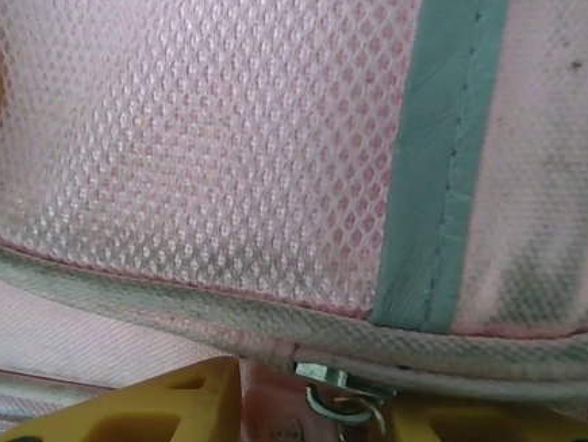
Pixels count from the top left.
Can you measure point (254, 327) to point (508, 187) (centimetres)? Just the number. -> 3.7
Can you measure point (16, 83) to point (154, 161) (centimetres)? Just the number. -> 2.4
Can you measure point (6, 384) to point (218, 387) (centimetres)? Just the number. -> 5.7
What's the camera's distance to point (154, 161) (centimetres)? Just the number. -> 7.2
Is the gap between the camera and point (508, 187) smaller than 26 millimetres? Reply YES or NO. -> NO
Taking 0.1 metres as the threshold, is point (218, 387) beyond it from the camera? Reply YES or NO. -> NO
